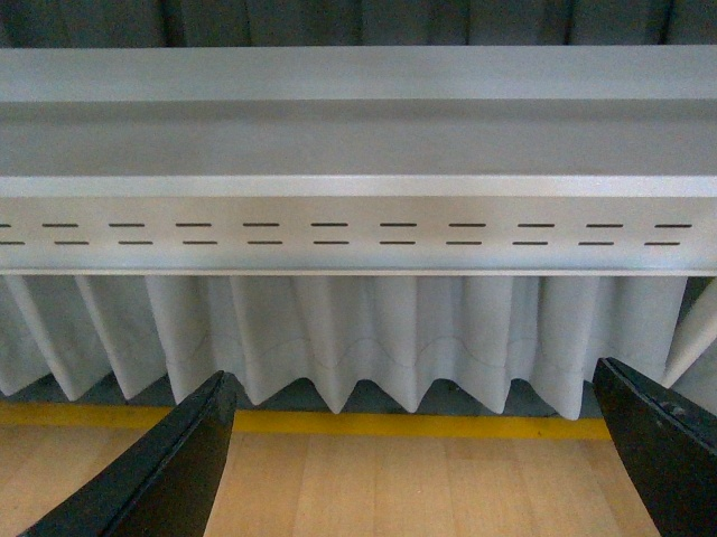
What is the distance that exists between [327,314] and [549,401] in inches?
16.33

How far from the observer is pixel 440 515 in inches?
26.21

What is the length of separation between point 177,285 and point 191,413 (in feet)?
2.260

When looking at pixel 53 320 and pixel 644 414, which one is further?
pixel 53 320

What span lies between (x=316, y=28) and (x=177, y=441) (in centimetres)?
58.5

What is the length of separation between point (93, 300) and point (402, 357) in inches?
20.62

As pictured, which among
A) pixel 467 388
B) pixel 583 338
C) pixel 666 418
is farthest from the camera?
pixel 467 388

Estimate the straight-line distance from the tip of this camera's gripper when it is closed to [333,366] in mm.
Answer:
672

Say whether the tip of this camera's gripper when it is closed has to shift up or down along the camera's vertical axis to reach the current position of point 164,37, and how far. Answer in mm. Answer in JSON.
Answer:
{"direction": "up", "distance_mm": 324}

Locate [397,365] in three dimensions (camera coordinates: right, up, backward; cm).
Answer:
(6.5, -15.5, -75.6)

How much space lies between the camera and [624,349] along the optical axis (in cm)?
73.3

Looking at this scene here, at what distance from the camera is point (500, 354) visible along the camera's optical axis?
2.403ft

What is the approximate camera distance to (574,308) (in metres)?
0.685

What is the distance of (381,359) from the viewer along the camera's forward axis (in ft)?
2.582

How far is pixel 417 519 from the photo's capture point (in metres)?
0.661

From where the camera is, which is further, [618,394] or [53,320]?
[53,320]

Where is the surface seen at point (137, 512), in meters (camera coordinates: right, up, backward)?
(-0.032, -0.035, -0.064)

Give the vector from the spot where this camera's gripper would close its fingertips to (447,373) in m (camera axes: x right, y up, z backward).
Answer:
(0.153, -0.158, -0.710)

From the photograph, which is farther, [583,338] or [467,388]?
[467,388]

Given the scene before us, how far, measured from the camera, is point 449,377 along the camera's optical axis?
0.818m

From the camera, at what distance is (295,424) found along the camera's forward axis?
2.625 ft

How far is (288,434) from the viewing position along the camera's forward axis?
0.784 metres

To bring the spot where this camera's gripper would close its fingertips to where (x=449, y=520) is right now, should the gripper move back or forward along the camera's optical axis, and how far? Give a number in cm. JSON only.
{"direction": "forward", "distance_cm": 55.8}

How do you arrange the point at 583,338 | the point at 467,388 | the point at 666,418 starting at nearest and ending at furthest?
the point at 666,418 → the point at 583,338 → the point at 467,388

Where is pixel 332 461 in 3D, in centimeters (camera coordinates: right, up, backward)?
(-4.5, -31.4, -74.4)

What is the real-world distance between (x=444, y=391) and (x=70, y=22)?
78.7 centimetres

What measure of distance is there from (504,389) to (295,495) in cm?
38.3
